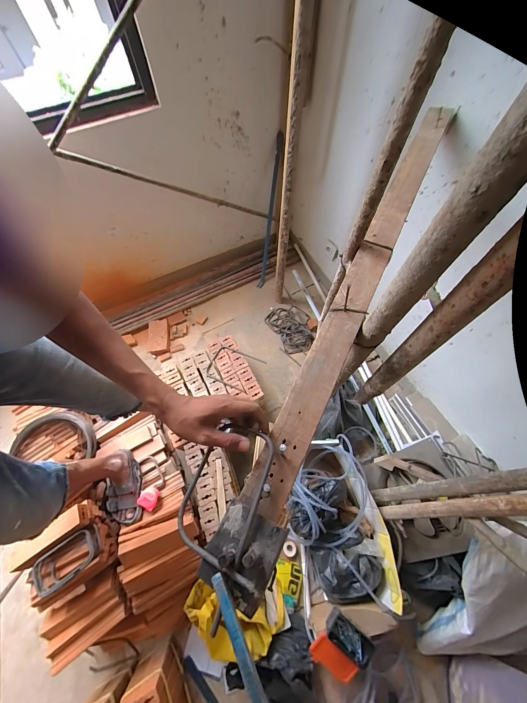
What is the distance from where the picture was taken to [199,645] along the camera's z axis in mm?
978

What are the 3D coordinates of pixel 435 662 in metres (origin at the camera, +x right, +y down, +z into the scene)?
(0.594, 1.076, 0.929)

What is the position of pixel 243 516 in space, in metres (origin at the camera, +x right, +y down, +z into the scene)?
(-0.025, 0.210, 0.342)

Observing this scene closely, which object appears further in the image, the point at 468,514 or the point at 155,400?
the point at 468,514

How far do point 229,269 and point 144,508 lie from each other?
1310 mm

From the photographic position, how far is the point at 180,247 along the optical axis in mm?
1494

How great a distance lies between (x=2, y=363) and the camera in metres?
0.437

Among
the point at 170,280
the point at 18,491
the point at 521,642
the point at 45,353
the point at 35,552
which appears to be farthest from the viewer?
the point at 170,280

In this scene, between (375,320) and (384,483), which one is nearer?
(375,320)

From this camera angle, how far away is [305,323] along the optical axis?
1.514 metres

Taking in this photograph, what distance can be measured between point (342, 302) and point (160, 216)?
116.0 centimetres

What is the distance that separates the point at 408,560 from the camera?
0.995 meters

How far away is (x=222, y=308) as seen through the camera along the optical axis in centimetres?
161.1

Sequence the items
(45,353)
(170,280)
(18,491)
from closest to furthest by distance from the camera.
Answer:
(45,353) < (18,491) < (170,280)

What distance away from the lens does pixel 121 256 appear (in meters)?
1.404

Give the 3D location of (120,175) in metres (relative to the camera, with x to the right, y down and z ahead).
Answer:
(-0.546, -0.670, 1.026)

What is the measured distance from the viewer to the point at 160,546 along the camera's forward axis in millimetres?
874

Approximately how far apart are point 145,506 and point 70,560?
236mm

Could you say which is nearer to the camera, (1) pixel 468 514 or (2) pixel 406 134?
(2) pixel 406 134

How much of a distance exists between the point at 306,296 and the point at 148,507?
4.129ft

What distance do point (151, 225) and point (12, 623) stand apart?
1.725 metres

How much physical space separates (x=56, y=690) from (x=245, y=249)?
2.083 m

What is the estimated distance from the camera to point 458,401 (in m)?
1.101
